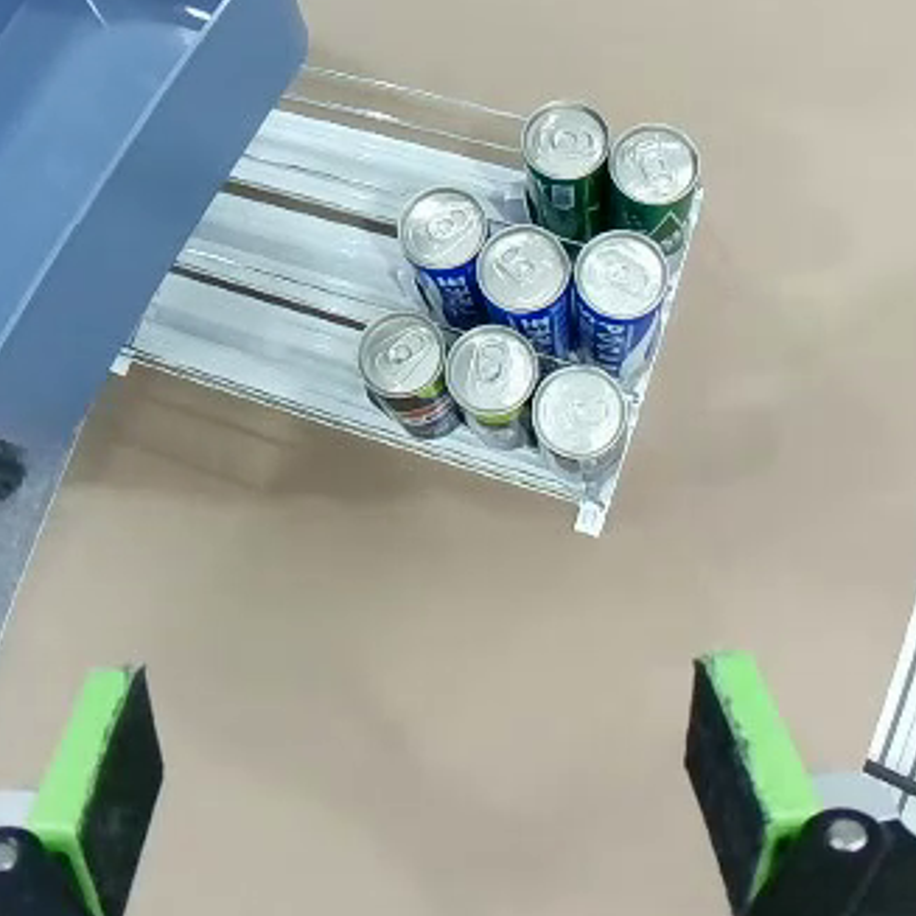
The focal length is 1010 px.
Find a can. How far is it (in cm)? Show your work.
Location: (404, 345)
Edge pixels: (366, 385), (443, 370)
Apparent span = √((443 - 366)² + (385 - 370)²) = 78 px
True span ≈ 4.4 cm
Distance from the camera = focal length · true span / apparent span = 1010 · 4.4 / 78 = 57.0 cm
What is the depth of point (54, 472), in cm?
167.0
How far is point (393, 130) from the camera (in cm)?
74.1
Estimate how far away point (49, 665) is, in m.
0.677
